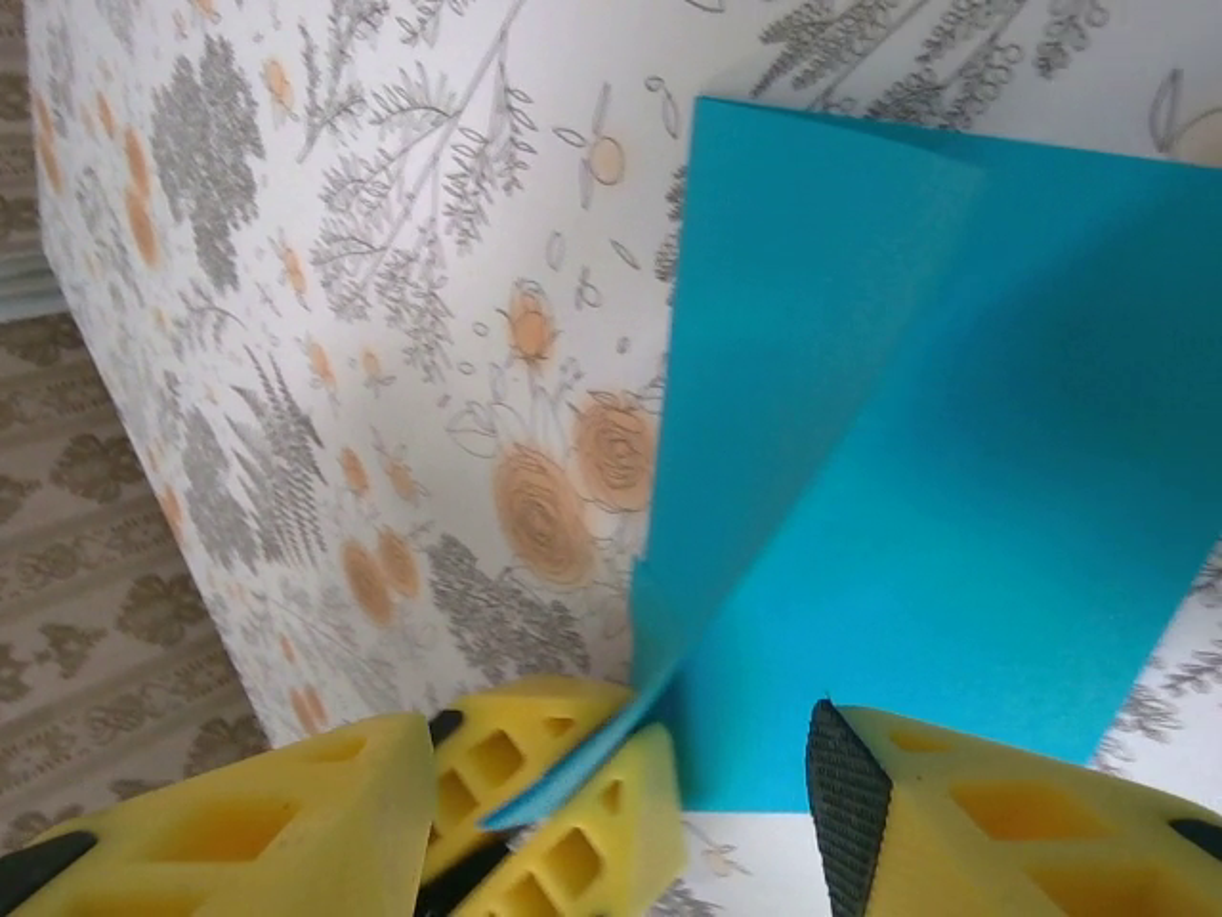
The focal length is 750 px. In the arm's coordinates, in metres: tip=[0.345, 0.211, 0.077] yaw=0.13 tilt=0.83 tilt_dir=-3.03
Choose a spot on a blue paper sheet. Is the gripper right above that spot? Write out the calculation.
Blue paper sheet: pixel (940, 507)
Going straight down, the gripper lands at: (866, 567)
Error right in the image ≈ 0.010 m
Error up in the image ≈ 0.015 m
Image right, in the arm's axes = (cos(yaw), sin(yaw)) = (cos(0.13), sin(0.13)) = (0.992, 0.130)
Image up, in the arm's axes = (-sin(yaw), cos(yaw)) = (-0.130, 0.992)
Move = error right · image right + error up · image up = 0.010 · (0.992, 0.130) + 0.015 · (-0.130, 0.992) = (0.008, 0.016) m
New position = tip + move = (0.345, 0.211) + (0.008, 0.016) = (0.353, 0.227) m
Distance to move = √(0.008² + 0.016²) = 0.018 m
Lined up (within 0.02 m)? 0.018 < 0.02, so yes
